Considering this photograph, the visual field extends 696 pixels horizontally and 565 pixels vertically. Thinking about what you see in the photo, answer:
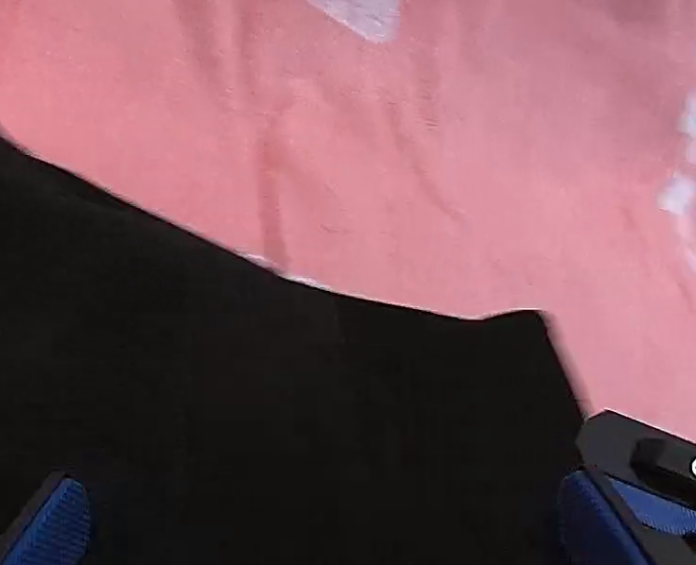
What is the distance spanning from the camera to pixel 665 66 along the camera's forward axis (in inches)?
28.53

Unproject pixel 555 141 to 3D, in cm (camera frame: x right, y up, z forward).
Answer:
(23.9, 16.4, 63.2)

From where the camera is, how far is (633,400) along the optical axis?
370mm

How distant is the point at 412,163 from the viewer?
1.617 feet

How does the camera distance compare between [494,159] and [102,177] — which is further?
[494,159]

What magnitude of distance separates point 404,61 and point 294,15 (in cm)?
12.0

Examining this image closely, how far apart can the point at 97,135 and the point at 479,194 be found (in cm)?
31.4

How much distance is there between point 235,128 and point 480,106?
26.9 centimetres

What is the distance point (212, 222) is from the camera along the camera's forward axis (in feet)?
1.190

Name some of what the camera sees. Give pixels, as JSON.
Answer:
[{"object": "pants", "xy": [134, 396]}]

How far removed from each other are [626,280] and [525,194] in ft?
0.412

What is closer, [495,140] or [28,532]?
[28,532]

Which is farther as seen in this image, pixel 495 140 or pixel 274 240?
pixel 495 140

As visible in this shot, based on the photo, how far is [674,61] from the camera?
0.732 metres

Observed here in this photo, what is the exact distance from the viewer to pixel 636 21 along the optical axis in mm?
685

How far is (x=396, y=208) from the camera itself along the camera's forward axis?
1.437 ft

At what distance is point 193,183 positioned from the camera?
1.253 feet

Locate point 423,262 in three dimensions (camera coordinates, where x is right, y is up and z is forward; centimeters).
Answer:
(5.1, 1.4, 39.7)
